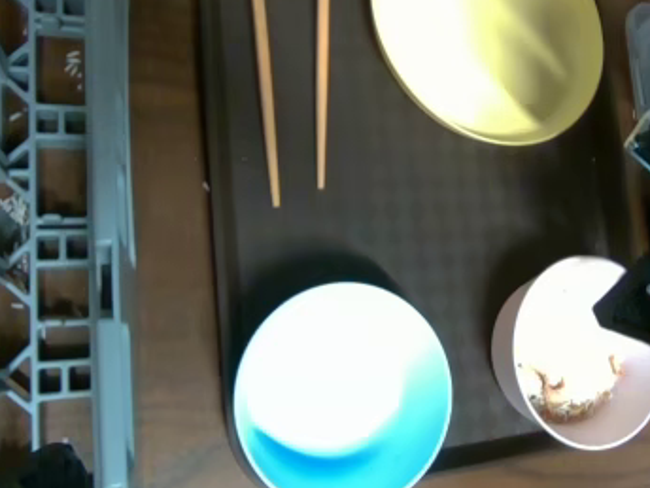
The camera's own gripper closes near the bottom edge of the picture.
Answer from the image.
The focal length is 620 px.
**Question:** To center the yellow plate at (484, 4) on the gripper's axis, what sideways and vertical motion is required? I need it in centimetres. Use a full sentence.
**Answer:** The alignment correction needed for the yellow plate at (484, 4) in the gripper's frame is 8.0 centimetres to the right and 4.5 centimetres up.

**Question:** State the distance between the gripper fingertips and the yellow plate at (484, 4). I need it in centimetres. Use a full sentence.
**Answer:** The separation between the fingertips and the yellow plate measures 42.0 centimetres.

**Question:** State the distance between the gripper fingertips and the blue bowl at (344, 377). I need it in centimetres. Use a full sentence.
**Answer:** The separation between the fingertips and the blue bowl measures 27.4 centimetres.

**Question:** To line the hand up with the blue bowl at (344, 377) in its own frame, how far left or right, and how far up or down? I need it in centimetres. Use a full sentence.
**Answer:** To center the blue bowl at (344, 377) on the tool axis, the gripper moves 1.7 centimetres to the left and 15.0 centimetres down.

